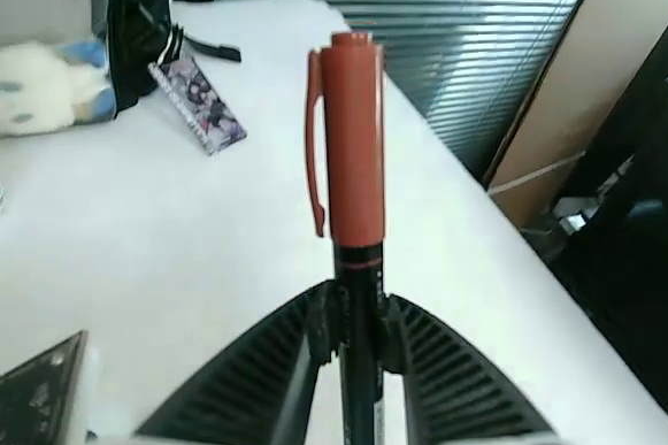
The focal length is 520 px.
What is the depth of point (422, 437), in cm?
8.5
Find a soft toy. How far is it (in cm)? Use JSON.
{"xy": [46, 79], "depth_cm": 42.5}
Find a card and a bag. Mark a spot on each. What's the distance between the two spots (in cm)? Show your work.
Card: at (197, 102), depth ≈ 53.0 cm
Bag: at (125, 10), depth ≈ 44.9 cm
Difference across the image ≈ 6.9 cm
Depth difference = 53.0 − 44.9 = 8.1 cm
Total distance = √(difference across the image² + depth difference²) = √(6.9² + 8.1²) = 10.6 cm
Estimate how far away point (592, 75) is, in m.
1.34
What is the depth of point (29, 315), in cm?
36.8
